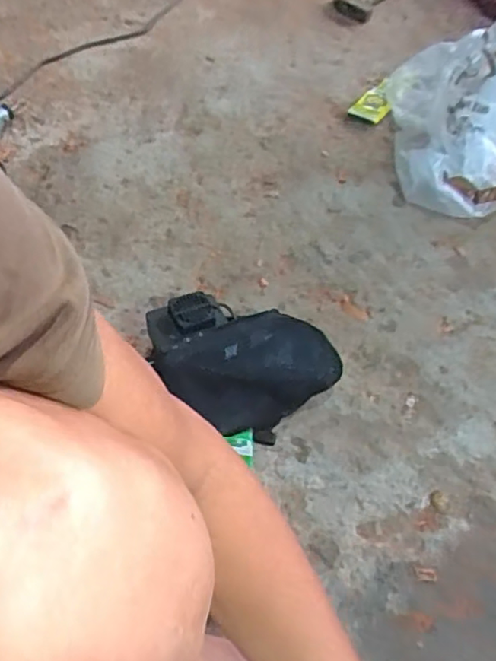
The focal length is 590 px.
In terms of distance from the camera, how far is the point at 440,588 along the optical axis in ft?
1.711

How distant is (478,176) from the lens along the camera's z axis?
2.651ft

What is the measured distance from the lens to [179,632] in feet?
0.505

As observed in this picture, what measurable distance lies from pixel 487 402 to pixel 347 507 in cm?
19.9

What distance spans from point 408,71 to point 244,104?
0.262 meters

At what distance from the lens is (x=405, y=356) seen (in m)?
0.689

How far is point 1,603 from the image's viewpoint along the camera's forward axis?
0.374 ft

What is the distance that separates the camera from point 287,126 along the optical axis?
95.1 centimetres

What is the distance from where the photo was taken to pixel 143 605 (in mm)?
136

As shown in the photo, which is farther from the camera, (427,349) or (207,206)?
(207,206)

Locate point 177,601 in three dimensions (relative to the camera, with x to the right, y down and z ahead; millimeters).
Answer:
(-19, 72, 151)

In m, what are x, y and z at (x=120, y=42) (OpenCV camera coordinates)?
(-0.227, -0.509, 1.085)

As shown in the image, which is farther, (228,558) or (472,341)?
(472,341)

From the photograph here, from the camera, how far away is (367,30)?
1130 millimetres

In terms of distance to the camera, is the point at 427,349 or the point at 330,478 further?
the point at 427,349

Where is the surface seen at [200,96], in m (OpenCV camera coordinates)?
(-0.079, -0.384, 1.004)

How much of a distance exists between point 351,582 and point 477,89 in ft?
2.255

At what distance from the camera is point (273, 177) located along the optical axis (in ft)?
2.860

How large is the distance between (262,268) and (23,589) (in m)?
0.675

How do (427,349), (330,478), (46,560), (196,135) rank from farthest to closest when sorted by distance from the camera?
1. (196,135)
2. (427,349)
3. (330,478)
4. (46,560)

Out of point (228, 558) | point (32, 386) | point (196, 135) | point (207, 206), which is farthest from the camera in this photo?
point (196, 135)

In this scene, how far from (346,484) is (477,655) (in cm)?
18.4

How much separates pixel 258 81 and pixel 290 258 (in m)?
0.406
